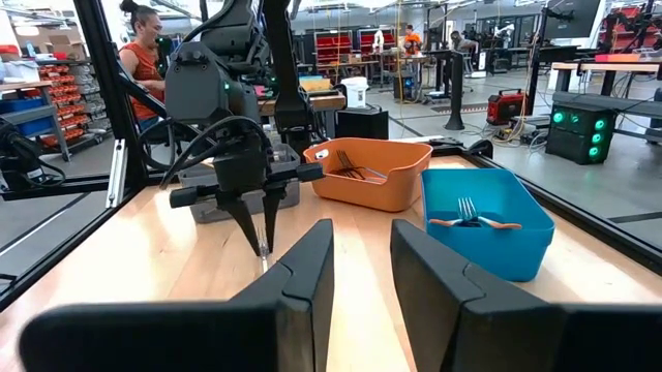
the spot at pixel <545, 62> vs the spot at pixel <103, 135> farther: the spot at pixel <103, 135>
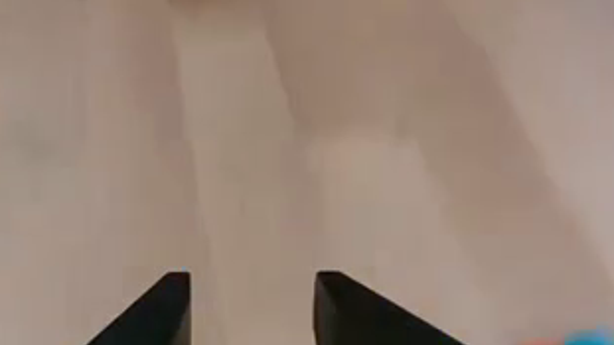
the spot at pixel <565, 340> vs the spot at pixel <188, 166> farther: the spot at pixel <188, 166>
